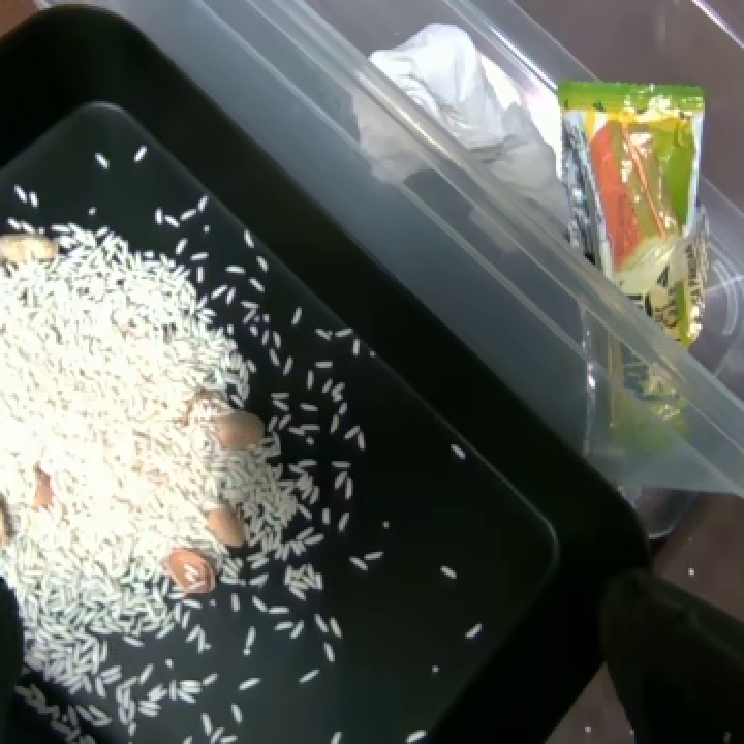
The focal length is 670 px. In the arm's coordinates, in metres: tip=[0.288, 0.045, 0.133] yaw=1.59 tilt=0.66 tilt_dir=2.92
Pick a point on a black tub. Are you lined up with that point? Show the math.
Black tub: at (509, 515)
Going straight down, the gripper lands at: (228, 545)
Gap right in the image ≈ 0.102 m
Gap up in the image ≈ 0.010 m
Image right, in the arm's axes = (cos(yaw), sin(yaw)) = (cos(1.59), sin(1.59)) = (-0.019, 1.000)
Image up, in the arm's axes = (-sin(yaw), cos(yaw)) = (-1.000, -0.019)
Move = gap right × image right + gap up × image up = 0.102 × (-0.019, 1.000) + 0.010 × (-1.000, -0.019) = (-0.012, 0.102) m
Goal = tip + move = (0.288, 0.045) + (-0.012, 0.102) = (0.276, 0.147) m
Length of the move = √((-0.012)² + 0.102²) = 0.103 m
Lined up (within 0.02 m)? 0.103 ≥ 0.02, so no
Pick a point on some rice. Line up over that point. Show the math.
Rice: at (87, 447)
Going straight down, the gripper lands at: (228, 545)
Gap right in the image ≈ -0.048 m
Gap up in the image ≈ 0.032 m
Image right, in the arm's axes = (cos(yaw), sin(yaw)) = (cos(1.59), sin(1.59)) = (-0.019, 1.000)
Image up, in the arm's axes = (-sin(yaw), cos(yaw)) = (-1.000, -0.019)
Move = gap right × image right + gap up × image up = -0.048 × (-0.019, 1.000) + 0.032 × (-1.000, -0.019) = (-0.031, -0.049) m
Goal = tip + move = (0.288, 0.045) + (-0.031, -0.049) = (0.257, -0.004) m
Length of the move = √((-0.031)² + (-0.049)²) = 0.058 m
Already lined up (within 0.02 m)? 0.058 ≥ 0.02, so no
